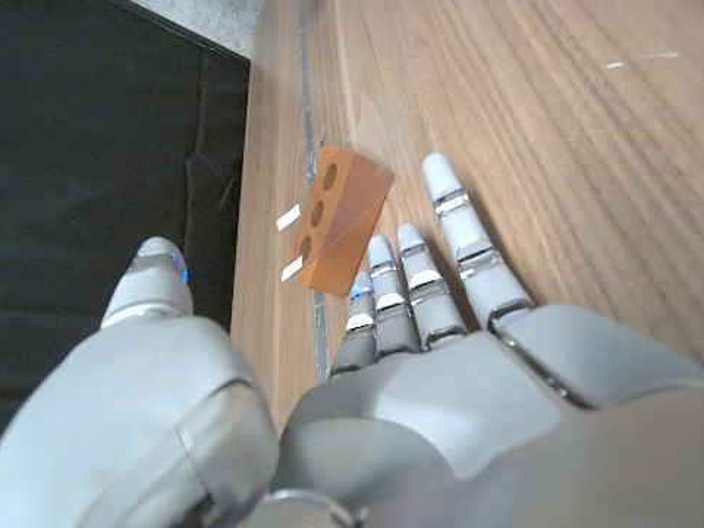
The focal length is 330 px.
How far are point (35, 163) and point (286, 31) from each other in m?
0.431

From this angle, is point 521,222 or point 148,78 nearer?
point 521,222

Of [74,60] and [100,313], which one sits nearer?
[100,313]

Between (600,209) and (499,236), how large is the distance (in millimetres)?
43

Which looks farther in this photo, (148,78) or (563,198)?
(148,78)

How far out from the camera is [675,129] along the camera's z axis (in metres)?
0.123

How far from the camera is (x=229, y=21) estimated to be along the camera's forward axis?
32.50 inches

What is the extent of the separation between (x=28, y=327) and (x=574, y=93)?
1.757 feet

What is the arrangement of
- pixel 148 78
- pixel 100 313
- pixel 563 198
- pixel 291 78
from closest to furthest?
pixel 563 198, pixel 100 313, pixel 291 78, pixel 148 78

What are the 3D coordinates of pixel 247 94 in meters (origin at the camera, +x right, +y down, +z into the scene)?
(-0.251, -0.369, 0.777)

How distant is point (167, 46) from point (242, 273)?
1.719ft

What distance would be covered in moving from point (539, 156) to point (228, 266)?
509mm

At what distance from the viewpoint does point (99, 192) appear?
0.470 meters

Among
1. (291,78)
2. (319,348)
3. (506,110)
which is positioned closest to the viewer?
(506,110)

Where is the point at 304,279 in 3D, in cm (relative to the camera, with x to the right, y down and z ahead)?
(-3.7, 1.1, 25.1)

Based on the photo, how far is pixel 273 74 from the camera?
0.604 metres

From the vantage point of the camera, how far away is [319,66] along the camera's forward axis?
425 millimetres

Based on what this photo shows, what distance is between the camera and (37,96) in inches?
18.77

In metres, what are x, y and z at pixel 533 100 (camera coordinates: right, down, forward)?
(0.092, -0.076, 0.171)

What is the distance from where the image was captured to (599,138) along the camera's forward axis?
0.466ft

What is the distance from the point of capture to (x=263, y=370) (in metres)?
0.372

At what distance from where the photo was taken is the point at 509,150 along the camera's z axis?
176 millimetres

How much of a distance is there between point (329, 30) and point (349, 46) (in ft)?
0.283
